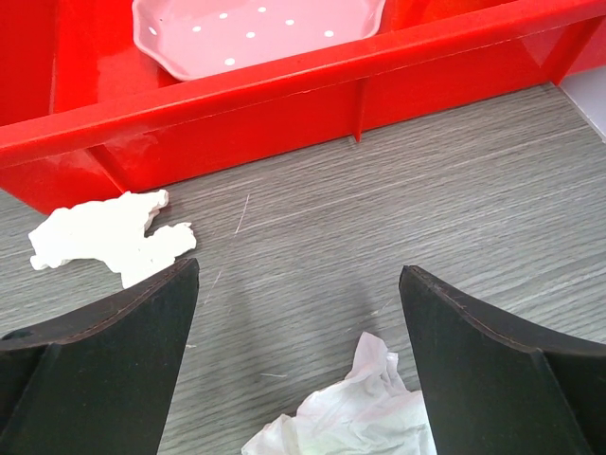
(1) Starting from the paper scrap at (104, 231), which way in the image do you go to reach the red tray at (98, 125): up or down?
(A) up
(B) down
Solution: A
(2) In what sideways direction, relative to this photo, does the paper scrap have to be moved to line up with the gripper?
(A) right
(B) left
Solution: A
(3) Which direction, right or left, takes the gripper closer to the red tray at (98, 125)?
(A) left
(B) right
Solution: A
